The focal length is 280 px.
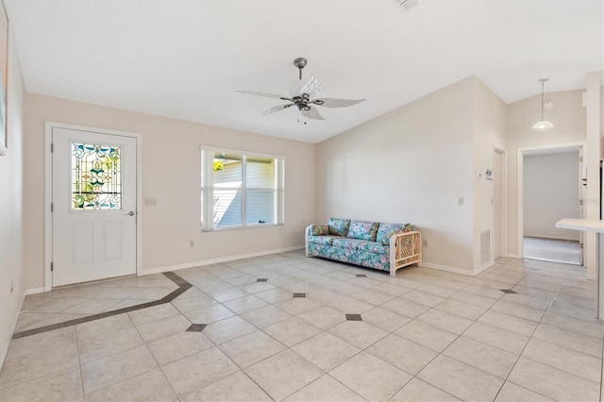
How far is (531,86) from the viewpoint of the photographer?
15.8 feet

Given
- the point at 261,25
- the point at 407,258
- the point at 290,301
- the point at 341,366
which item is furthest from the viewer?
the point at 407,258

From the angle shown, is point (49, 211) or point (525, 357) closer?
point (525, 357)

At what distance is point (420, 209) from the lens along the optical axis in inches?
195

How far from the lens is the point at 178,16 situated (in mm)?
2533

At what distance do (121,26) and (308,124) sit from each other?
3.41 meters

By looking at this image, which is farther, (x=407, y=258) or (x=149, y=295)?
(x=407, y=258)

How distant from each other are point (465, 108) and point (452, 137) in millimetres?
464

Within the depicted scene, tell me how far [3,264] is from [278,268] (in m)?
3.29

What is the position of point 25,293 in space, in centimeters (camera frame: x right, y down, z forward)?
(-339, 114, 346)

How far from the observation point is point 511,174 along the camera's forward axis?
5.60m

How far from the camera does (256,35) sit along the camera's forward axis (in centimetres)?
288

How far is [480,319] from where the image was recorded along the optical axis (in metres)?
2.79

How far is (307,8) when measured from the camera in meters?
2.62

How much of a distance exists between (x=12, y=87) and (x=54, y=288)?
2.52 m

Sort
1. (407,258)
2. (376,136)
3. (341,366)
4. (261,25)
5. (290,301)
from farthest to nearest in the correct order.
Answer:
(376,136) > (407,258) > (290,301) > (261,25) > (341,366)

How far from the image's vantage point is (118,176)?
4168 mm

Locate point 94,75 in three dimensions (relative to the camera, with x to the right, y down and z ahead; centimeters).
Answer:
(-240, -146, 328)

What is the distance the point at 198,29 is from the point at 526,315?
14.2 ft

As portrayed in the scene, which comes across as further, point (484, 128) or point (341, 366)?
point (484, 128)

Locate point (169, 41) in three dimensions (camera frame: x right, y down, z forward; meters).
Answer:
(-1.32, -1.60, 2.82)

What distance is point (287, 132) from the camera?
5.85 metres

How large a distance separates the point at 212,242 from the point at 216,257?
291 millimetres
